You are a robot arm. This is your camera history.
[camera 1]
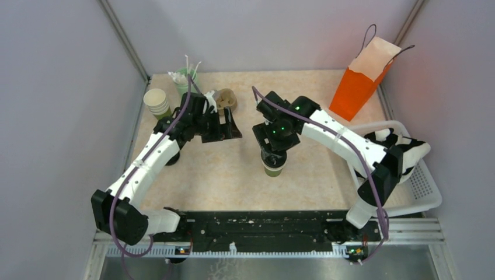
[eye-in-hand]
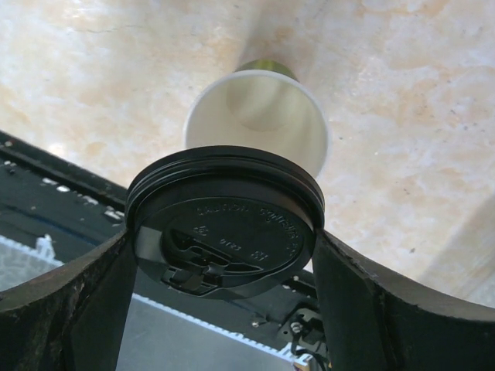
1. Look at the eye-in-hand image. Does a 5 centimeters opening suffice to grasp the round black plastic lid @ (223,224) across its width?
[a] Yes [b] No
[b] No
